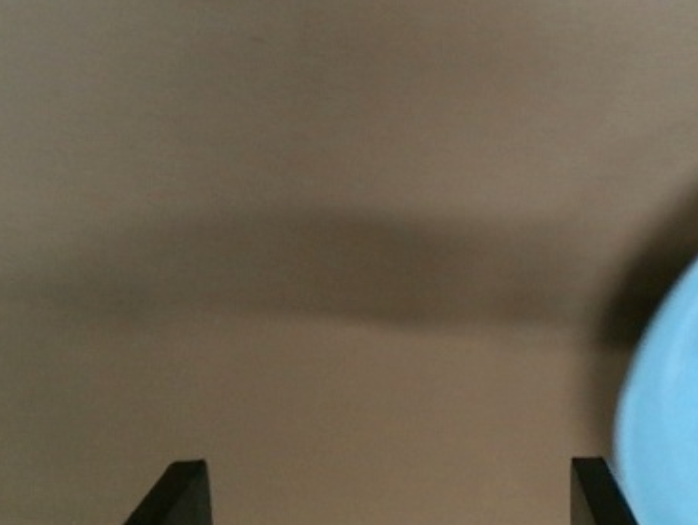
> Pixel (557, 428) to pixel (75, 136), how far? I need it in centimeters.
17.9
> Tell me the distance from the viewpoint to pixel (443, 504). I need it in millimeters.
272
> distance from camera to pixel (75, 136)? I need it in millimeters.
230
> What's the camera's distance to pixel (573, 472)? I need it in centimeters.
14.2
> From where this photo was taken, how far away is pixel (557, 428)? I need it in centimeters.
24.6
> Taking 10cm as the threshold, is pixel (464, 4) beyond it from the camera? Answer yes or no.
Yes
